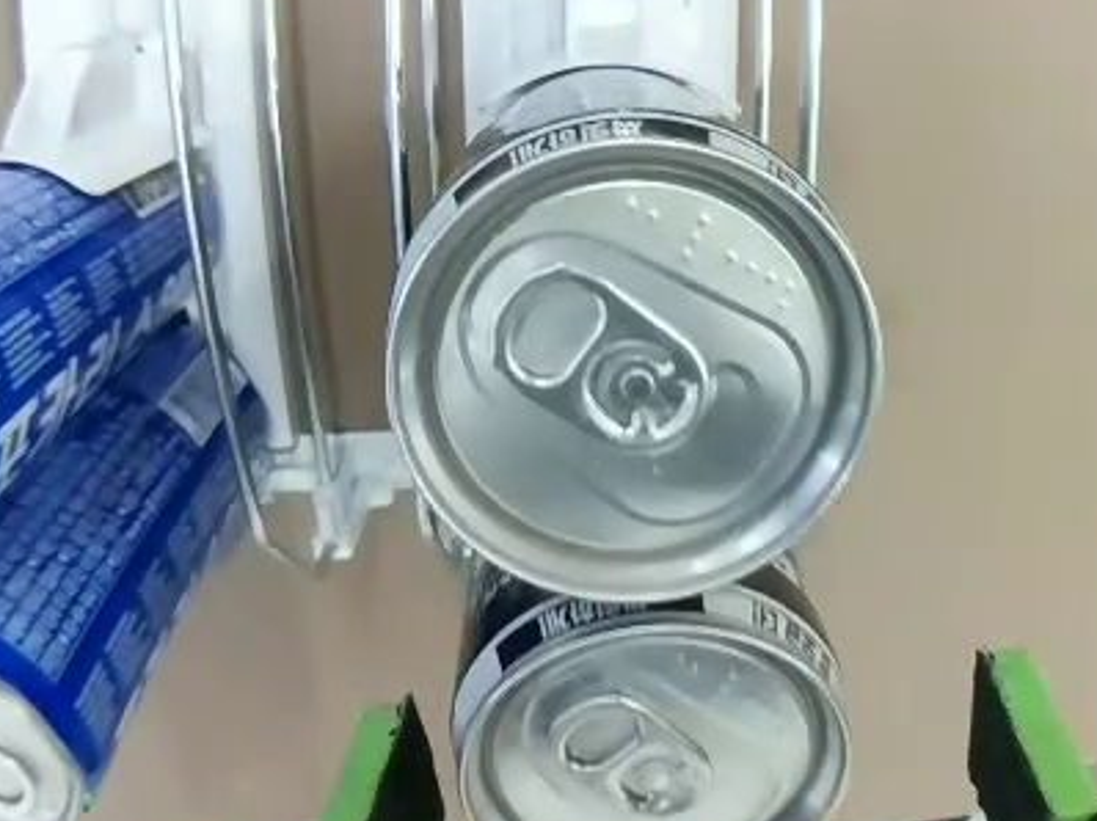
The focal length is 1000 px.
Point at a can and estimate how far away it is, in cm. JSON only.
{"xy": [632, 378], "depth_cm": 10.9}
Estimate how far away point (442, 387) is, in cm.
10.8
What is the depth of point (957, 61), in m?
0.24
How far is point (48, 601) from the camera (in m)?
0.14
